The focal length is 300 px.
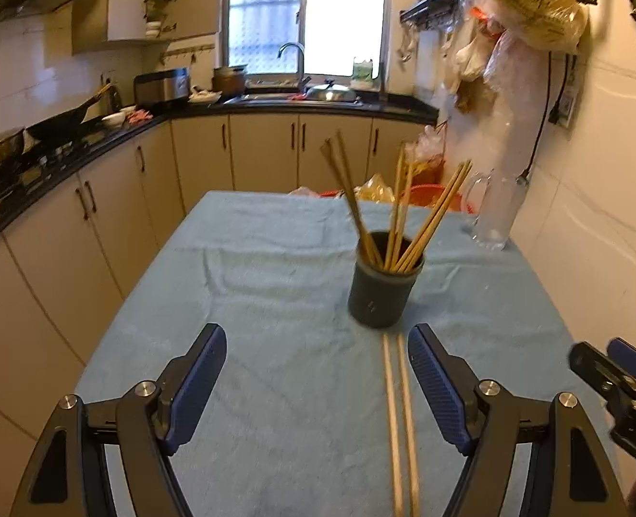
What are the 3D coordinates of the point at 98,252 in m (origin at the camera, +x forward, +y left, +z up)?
(0.946, 0.882, 0.017)

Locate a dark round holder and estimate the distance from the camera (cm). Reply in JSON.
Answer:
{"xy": [383, 292], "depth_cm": 33.4}

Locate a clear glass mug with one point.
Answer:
[495, 213]

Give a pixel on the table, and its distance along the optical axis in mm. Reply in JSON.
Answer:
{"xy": [272, 266], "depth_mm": 459}

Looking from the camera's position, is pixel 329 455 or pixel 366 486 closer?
pixel 366 486

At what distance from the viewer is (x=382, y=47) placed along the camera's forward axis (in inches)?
62.15

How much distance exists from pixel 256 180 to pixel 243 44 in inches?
43.52

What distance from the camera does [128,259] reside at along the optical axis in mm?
1183

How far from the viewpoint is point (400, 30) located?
4.728ft

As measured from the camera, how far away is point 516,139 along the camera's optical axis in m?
0.68

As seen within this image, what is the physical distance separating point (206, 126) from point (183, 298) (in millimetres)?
1332

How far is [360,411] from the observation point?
0.919 ft

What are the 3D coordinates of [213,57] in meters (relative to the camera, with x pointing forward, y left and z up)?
(1.590, 0.725, 1.374)

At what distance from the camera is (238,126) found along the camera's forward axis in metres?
1.40

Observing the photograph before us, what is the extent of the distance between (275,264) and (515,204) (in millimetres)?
467

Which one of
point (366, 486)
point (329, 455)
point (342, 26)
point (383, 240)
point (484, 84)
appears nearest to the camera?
point (366, 486)

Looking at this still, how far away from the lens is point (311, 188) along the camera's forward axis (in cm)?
161.8

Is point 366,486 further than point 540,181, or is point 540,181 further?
point 540,181

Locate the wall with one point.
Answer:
(608,218)

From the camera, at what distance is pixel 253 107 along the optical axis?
1345 mm

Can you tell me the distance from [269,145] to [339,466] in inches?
58.85
